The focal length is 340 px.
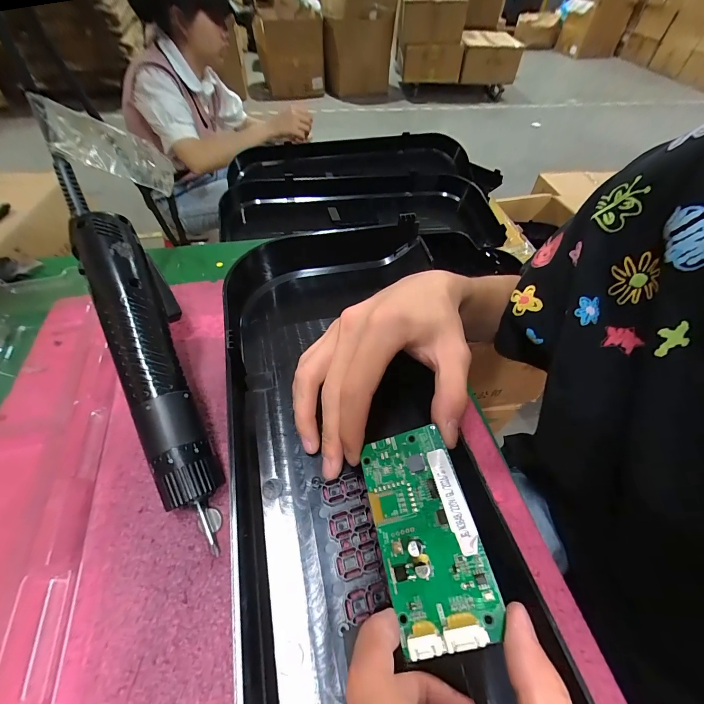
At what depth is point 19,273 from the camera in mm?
338

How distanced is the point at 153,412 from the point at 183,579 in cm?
9.2

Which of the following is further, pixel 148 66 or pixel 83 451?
pixel 148 66

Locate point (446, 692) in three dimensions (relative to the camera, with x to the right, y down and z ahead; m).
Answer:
(0.038, 0.136, 0.136)

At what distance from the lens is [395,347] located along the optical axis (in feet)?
0.64

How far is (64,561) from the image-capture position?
0.601ft

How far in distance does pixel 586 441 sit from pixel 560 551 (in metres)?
0.13

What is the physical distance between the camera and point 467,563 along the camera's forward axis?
0.16 metres

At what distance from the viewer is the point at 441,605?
15.2 centimetres

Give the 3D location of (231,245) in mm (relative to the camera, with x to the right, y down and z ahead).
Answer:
(-136, -120, 383)

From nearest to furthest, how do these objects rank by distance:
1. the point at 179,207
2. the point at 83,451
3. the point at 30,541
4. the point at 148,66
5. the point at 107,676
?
the point at 107,676
the point at 30,541
the point at 83,451
the point at 148,66
the point at 179,207

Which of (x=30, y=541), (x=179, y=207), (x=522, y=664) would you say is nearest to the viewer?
(x=522, y=664)

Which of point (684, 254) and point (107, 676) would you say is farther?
point (684, 254)

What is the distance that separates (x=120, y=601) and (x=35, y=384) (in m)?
0.18

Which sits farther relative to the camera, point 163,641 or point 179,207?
point 179,207

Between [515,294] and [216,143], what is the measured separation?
1106mm

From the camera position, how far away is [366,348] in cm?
19.2

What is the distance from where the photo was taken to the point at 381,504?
0.18 metres

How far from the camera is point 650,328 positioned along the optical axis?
234mm

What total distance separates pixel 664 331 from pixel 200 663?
32.4 centimetres

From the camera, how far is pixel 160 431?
7.58 inches

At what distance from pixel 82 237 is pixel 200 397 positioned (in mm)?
128

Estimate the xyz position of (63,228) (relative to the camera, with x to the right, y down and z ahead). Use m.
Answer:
(-0.949, -0.407, 1.115)
